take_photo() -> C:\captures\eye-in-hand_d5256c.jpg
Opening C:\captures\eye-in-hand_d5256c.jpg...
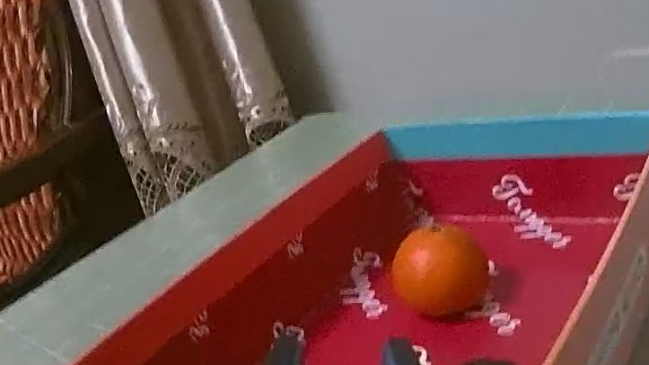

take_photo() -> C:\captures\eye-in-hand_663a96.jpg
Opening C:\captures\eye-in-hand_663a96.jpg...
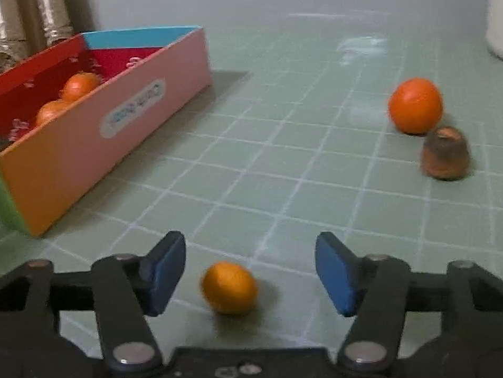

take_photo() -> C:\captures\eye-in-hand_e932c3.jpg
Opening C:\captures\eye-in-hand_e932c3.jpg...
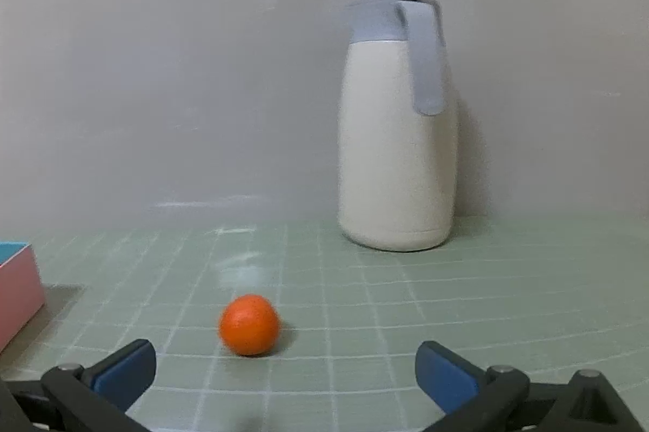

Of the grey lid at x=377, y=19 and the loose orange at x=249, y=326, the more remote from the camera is the grey lid.
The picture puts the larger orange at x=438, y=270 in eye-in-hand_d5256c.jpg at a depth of 11 inches.
